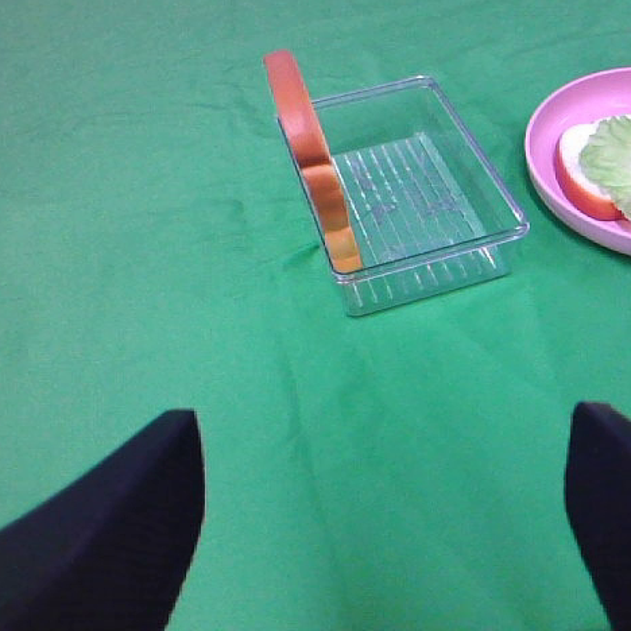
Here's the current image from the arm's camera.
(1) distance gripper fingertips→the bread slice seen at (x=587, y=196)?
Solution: 402mm
